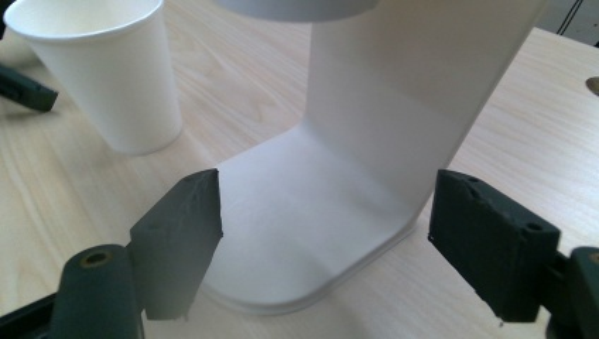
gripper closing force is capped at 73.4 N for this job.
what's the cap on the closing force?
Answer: 73.4 N
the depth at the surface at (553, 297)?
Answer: Approximately 0.064 meters.
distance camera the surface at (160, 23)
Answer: 0.176 meters from the camera.
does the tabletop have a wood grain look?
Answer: yes, it has a light wood grain pattern.
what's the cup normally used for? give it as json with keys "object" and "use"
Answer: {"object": "cup", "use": "holding drinks"}
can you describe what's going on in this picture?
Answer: two dark gripper fingers are open over a light wood-grain table, on either side of a white stand with a flat rounded base. a plain white cup sits to the left, with part of a black object next to it at the edge. there's also a grey rounded part hanging over the base at the top of the view.
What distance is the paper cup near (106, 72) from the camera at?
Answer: Estimated at 0.168 meters.
